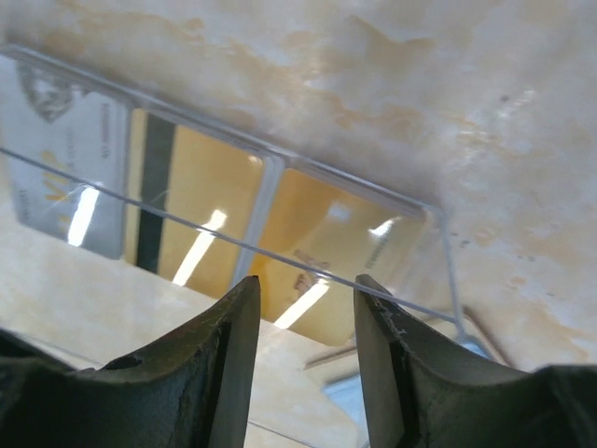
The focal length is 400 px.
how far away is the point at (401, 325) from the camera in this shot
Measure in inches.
3.8 inches
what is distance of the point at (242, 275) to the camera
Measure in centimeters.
20.6 centimeters
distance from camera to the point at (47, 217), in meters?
0.220 meters
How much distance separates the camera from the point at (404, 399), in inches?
2.6 inches
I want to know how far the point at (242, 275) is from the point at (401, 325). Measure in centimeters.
12.3 centimeters
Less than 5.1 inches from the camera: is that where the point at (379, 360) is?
yes
